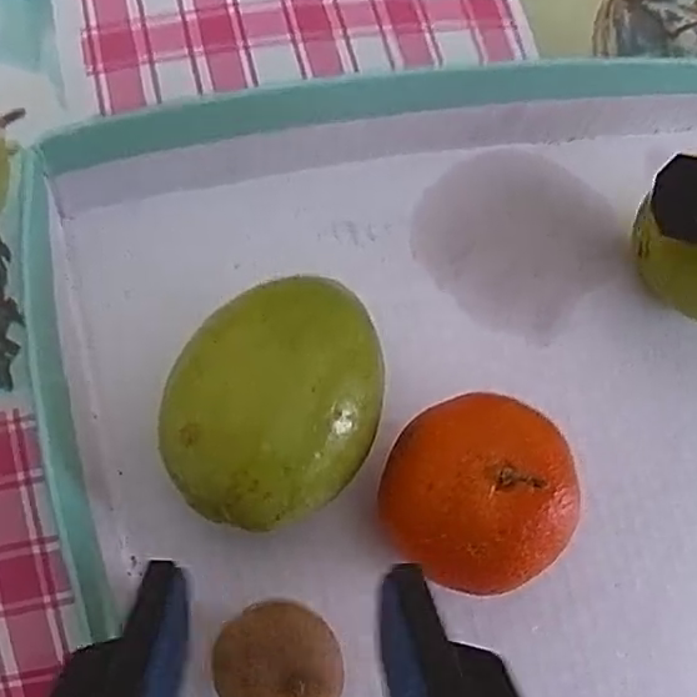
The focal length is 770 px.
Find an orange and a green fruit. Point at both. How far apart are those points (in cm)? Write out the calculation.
Orange: at (481, 496), depth ≈ 13.1 cm
Green fruit: at (272, 395), depth ≈ 12.8 cm
Gap across the image ≈ 4.1 cm
Depth gap = 13.1 - 12.8 = 0.3 cm
Total distance = sqrt(gap across the image^2 + depth gap^2) = sqrt(4.1^2 + 0.3^2) = 4.1 cm
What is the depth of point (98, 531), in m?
0.14
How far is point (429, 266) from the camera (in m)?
0.17
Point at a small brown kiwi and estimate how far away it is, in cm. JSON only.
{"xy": [279, 671], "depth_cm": 13.1}
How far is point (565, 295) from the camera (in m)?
0.18
